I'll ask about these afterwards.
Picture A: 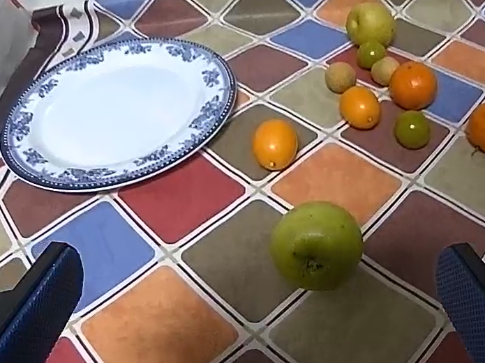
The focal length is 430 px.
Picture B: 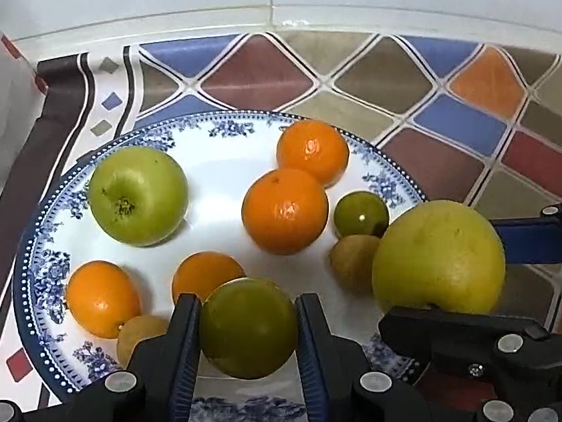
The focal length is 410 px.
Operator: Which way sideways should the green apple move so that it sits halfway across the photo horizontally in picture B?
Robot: right
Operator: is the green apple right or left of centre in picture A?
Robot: right
